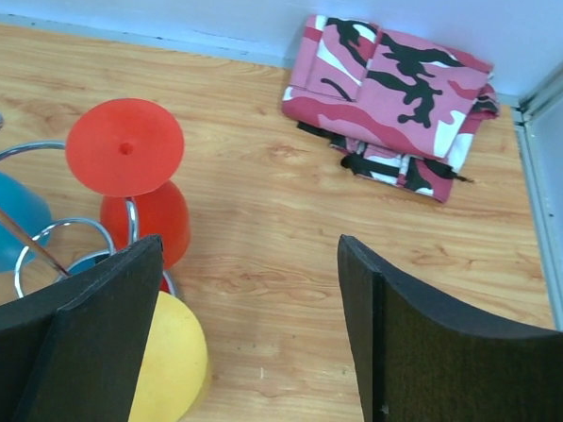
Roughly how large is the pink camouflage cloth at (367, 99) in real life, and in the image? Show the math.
Physical size ~ 26.0 cm
Edges: (292, 75), (474, 133)
Apparent size = sqrt((474 - 292)**2 + (133 - 75)**2) = 191 px
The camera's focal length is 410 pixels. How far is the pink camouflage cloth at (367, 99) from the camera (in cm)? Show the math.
Depth = focal length * physical size / apparent size = 410 * 26.0 / 191 = 55.8 cm
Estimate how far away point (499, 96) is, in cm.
67.4
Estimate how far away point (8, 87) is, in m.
0.552
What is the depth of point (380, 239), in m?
0.522
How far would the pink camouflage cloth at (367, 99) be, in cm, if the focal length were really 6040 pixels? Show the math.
Depth = focal length * physical size / apparent size = 6040 * 26.0 / 191 = 822.2 cm
